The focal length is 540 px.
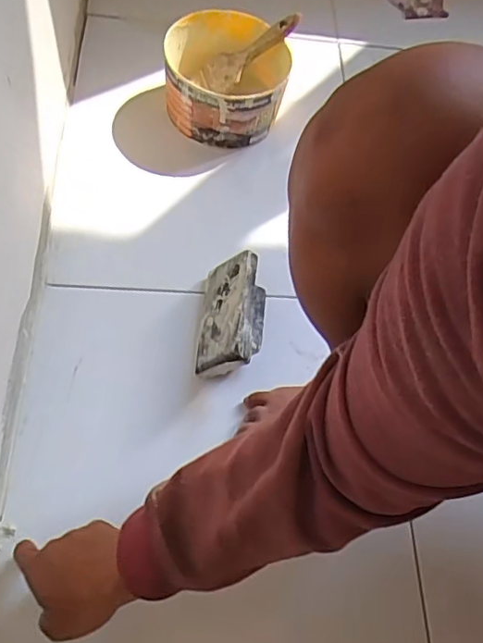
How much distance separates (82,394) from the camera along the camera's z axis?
1.919 feet

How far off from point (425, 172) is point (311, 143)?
0.061 m

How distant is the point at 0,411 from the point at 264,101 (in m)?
0.486

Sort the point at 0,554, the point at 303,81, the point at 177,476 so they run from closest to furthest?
the point at 177,476 → the point at 0,554 → the point at 303,81

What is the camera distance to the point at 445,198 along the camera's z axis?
0.183m

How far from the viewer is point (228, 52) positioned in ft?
2.527

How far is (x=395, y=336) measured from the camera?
0.698ft

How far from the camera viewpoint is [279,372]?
67.5cm

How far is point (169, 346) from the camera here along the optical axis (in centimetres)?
61.5

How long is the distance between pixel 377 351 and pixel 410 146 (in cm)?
8.7

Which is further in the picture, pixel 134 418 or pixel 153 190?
pixel 153 190

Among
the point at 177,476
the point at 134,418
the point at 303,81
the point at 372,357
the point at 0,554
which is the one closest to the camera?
the point at 372,357

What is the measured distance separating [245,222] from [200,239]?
6.4 cm

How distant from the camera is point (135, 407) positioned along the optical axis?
59.0cm

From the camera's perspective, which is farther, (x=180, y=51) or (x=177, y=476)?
(x=180, y=51)

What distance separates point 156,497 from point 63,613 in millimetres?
132

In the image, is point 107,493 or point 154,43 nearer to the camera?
point 107,493

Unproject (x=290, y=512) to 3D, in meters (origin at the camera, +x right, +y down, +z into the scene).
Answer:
(0.029, 0.113, 0.324)

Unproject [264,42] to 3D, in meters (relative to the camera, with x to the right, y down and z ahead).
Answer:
(0.030, -0.376, 0.731)

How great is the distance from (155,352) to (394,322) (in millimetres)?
430

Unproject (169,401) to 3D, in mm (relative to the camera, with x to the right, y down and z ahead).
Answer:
(-79, 88, 598)

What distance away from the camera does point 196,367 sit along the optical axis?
0.607 meters

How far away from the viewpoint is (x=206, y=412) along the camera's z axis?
0.600 metres
